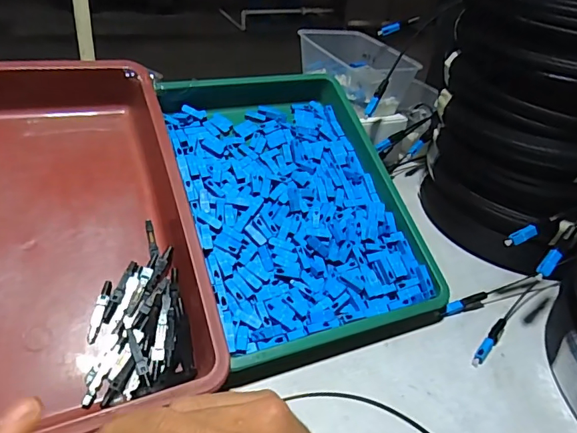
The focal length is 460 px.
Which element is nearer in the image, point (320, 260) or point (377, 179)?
point (320, 260)

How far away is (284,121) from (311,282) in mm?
208

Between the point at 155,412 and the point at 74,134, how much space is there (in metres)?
0.372

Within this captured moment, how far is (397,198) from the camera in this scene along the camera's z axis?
49.4 cm

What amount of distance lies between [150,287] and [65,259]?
7.9 cm

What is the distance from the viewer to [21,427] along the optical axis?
16.0cm

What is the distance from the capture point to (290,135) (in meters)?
0.544

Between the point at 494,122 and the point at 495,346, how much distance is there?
22.3cm

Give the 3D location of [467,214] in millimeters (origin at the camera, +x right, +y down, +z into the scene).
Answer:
(210, -3, 541)

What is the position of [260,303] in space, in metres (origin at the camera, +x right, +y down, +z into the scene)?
(-0.026, 0.079, 0.418)

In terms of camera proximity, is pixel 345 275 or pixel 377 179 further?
pixel 377 179

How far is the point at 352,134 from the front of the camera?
543 mm

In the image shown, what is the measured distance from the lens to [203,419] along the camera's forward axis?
0.209 meters

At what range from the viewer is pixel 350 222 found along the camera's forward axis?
0.482 meters

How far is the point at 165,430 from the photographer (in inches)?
7.48

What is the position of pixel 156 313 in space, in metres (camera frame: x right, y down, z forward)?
(-0.113, 0.083, 0.397)

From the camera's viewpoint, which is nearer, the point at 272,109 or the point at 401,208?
the point at 401,208

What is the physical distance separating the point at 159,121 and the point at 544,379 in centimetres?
43.1

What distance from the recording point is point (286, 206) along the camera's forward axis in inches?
18.91

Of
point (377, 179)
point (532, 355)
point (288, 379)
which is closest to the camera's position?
point (288, 379)

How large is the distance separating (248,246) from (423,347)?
0.190 meters

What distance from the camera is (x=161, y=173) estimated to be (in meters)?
0.439

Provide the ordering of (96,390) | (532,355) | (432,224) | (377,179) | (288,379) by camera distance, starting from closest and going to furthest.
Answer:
(96,390) < (288,379) < (532,355) < (377,179) < (432,224)
